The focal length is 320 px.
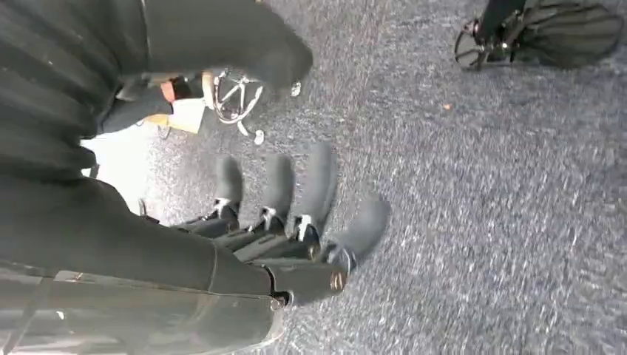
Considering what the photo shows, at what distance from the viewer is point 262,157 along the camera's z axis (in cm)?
98.6
